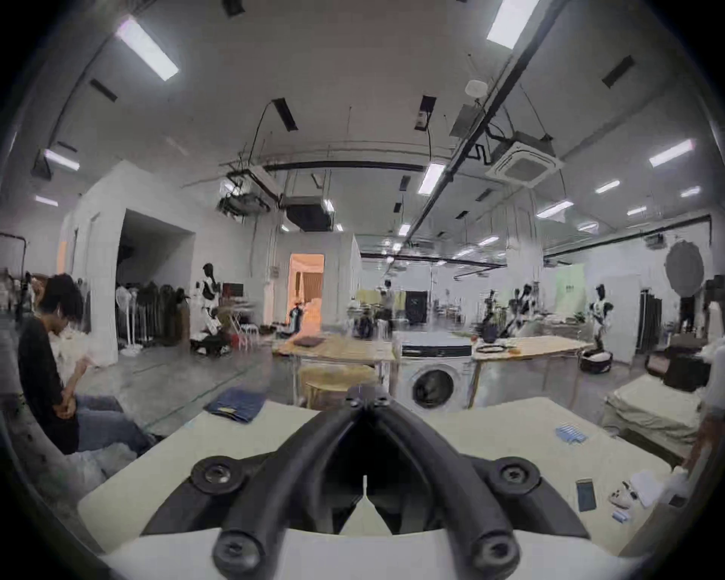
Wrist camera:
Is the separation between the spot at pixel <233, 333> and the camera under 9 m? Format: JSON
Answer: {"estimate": true}
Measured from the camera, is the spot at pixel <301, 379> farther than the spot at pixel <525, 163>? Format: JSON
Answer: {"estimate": false}
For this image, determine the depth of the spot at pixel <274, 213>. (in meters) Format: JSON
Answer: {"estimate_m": 6.02}
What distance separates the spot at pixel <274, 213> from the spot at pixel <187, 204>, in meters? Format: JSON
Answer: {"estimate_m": 2.84}
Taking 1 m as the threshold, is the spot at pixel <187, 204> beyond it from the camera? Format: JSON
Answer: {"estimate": true}
